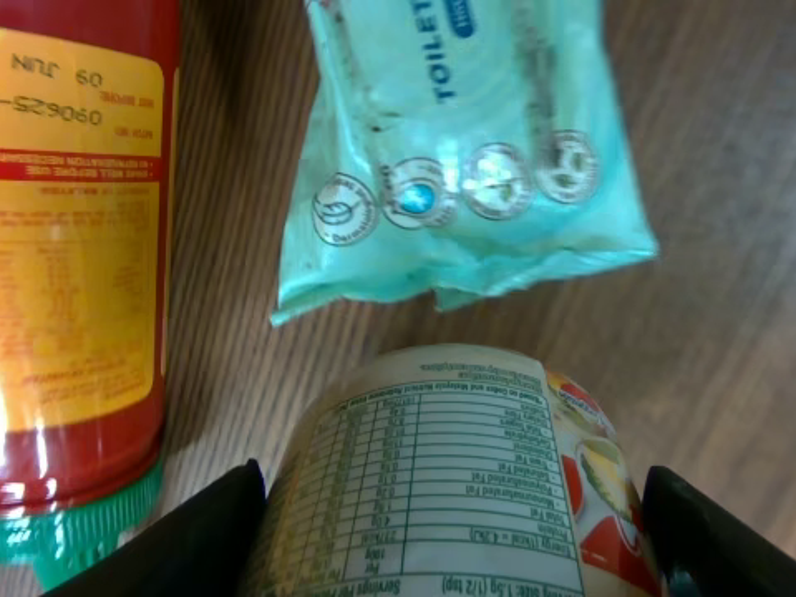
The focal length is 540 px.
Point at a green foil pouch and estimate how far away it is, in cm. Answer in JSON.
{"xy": [466, 189], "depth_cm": 10.4}
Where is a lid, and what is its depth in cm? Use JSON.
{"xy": [62, 539], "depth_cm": 11.6}
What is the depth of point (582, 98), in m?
0.107
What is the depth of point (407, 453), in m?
0.073
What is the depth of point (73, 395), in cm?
10.8
